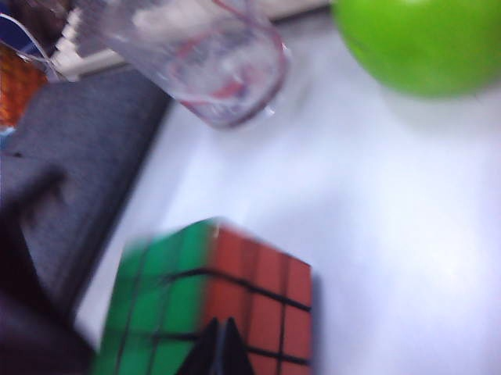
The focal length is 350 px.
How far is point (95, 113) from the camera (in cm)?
33.1
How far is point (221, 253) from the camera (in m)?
0.114
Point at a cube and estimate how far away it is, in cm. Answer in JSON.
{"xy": [196, 276], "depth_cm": 11.0}
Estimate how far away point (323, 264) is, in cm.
16.1
